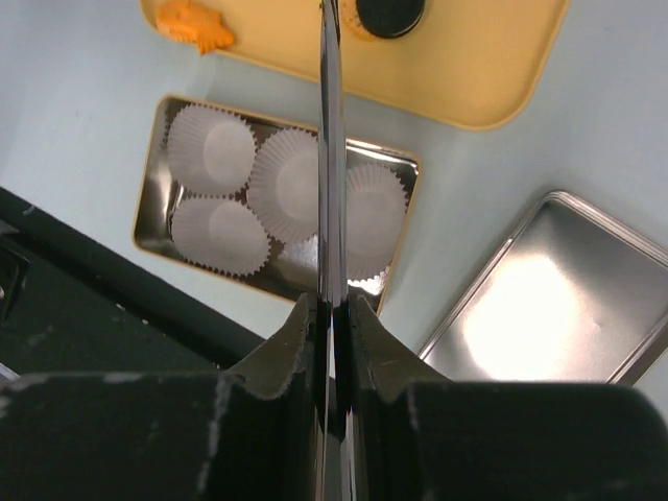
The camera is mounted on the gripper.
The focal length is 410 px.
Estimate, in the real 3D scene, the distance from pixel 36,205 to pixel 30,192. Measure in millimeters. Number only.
13
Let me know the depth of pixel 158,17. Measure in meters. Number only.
0.299
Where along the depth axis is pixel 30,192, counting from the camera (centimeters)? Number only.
37.6
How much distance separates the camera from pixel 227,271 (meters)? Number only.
0.295
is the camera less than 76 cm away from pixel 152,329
Yes
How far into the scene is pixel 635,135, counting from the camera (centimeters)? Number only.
25.8
